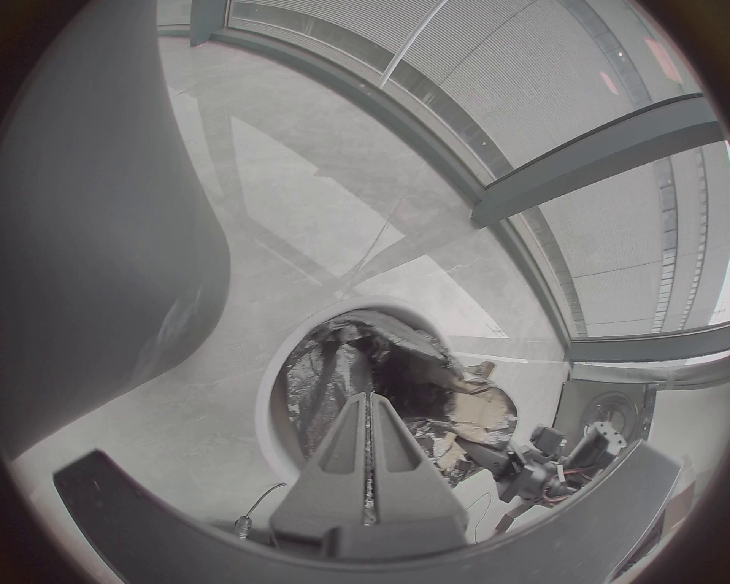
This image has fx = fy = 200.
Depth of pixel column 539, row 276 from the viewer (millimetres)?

818 mm or so.

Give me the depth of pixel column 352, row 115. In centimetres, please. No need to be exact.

Pixel column 352, row 115 sits about 51 cm away.

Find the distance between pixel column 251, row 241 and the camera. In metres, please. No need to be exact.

Depth: 0.36 m.

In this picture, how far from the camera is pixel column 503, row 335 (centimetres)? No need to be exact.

68 cm from the camera.

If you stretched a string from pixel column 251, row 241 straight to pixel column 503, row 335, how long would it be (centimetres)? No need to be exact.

I get 89 cm.

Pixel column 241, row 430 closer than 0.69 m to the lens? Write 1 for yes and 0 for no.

1

